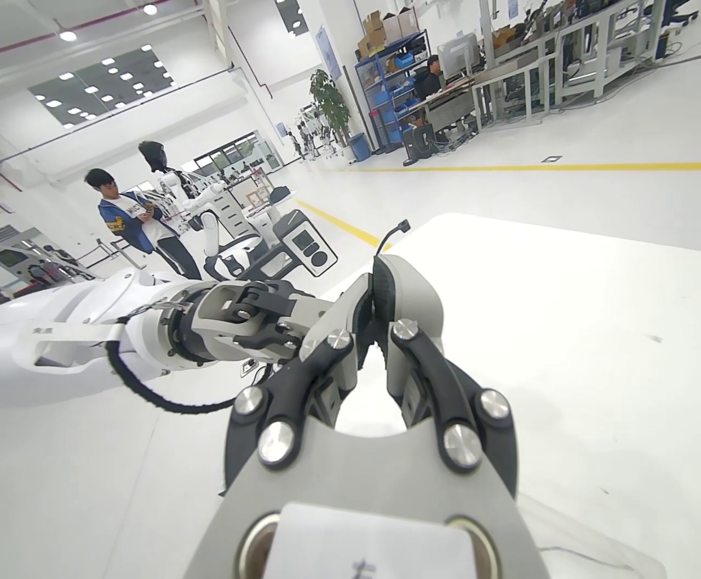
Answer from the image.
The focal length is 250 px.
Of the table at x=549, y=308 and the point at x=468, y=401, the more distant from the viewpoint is the table at x=549, y=308.
